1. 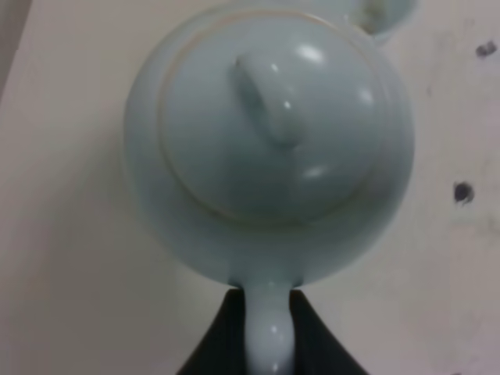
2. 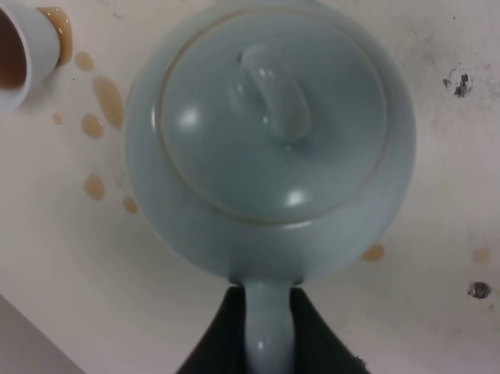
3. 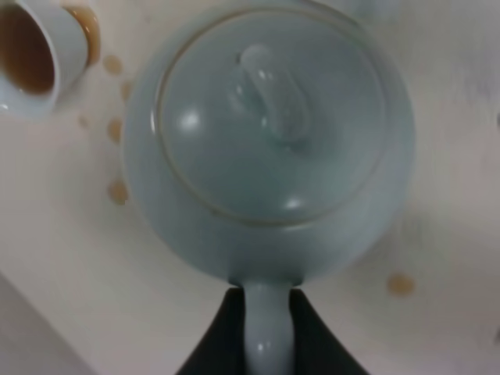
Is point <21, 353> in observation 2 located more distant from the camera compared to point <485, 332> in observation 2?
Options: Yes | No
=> Yes
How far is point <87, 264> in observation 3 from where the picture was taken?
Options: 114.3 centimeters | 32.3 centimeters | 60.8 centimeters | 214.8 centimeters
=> 32.3 centimeters
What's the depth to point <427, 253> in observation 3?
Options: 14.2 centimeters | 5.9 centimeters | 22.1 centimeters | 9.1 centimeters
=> 22.1 centimeters
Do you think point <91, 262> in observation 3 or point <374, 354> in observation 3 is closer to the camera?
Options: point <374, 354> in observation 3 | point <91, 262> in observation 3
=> point <374, 354> in observation 3
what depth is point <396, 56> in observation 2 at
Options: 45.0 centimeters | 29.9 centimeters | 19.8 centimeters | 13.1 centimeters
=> 19.8 centimeters
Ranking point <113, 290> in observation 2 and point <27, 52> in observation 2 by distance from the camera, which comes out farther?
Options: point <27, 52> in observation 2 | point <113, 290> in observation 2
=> point <113, 290> in observation 2
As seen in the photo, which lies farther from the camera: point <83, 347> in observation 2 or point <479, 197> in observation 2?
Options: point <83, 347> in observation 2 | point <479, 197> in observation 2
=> point <83, 347> in observation 2
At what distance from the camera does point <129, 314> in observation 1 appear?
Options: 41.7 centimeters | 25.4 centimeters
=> 25.4 centimeters
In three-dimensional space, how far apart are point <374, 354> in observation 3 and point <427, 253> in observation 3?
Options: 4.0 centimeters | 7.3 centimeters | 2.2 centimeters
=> 7.3 centimeters
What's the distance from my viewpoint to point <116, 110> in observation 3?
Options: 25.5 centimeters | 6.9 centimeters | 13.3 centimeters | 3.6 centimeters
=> 25.5 centimeters
